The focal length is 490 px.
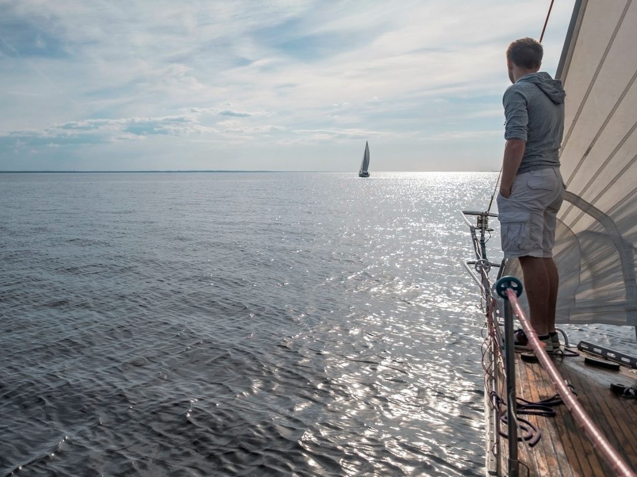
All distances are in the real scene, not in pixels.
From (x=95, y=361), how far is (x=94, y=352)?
1.74 feet

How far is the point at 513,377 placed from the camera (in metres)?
2.69

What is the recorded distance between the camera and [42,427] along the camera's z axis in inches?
292

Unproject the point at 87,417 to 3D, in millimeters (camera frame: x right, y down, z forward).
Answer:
(-3710, 2880, 7696)

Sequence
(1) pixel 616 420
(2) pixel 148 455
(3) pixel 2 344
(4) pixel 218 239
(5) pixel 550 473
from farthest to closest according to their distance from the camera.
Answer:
1. (4) pixel 218 239
2. (3) pixel 2 344
3. (2) pixel 148 455
4. (1) pixel 616 420
5. (5) pixel 550 473

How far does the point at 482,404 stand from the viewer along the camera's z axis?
8.43 metres

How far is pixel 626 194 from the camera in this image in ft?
17.0

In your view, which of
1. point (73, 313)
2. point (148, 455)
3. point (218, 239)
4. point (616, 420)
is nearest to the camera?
point (616, 420)

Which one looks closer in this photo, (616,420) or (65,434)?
(616,420)

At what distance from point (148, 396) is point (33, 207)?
49985 mm

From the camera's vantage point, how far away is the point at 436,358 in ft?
33.9

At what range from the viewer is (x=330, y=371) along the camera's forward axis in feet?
31.5

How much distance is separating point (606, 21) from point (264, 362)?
7.86m

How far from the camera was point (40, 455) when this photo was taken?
263 inches

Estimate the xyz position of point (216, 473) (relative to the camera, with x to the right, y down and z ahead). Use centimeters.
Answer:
(-134, 307, 634)

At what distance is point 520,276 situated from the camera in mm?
6728

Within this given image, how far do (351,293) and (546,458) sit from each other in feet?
40.7

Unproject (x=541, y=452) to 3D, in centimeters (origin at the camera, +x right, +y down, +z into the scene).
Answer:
(164, 158, 368)

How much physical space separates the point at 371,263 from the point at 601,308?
15934 mm

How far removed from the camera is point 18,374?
9.21 m

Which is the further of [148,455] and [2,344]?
[2,344]

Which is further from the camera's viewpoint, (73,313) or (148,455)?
(73,313)

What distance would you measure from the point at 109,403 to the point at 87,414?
0.41m
